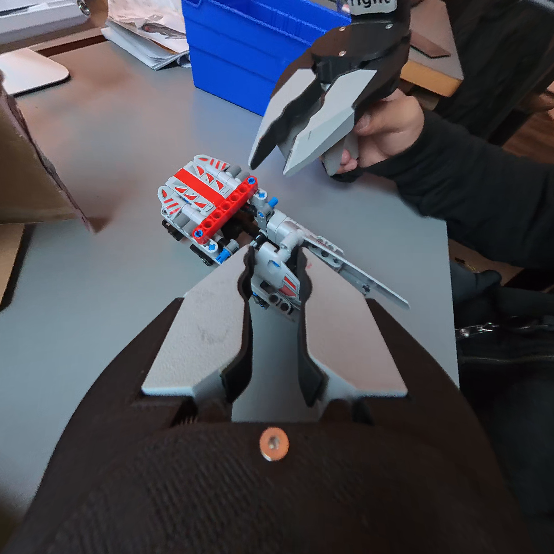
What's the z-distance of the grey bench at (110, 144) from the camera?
around 10.4 in
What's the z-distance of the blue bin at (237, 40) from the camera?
around 11.8 in
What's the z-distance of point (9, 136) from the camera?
around 5.5 in
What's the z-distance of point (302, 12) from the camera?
around 15.9 in
